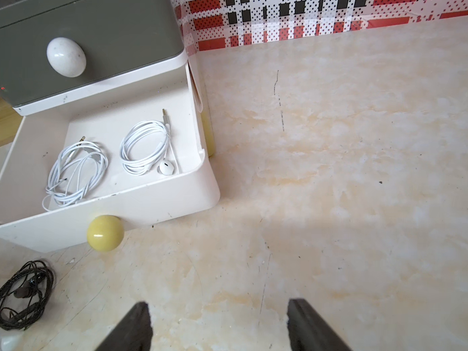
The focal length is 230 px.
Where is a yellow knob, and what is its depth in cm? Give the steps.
Position in the image: (105, 233)
Opposite edges: (105, 215), (105, 251)
Size in the image = 251 - 215 = 36 px
Actual size ≈ 2.8 cm
Distance from the camera = focal length * actual size / size in the image = 230 * 2.8 / 36 = 17.9 cm
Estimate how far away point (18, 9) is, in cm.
18.0
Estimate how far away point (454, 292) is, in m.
0.203
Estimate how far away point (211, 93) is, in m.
0.428
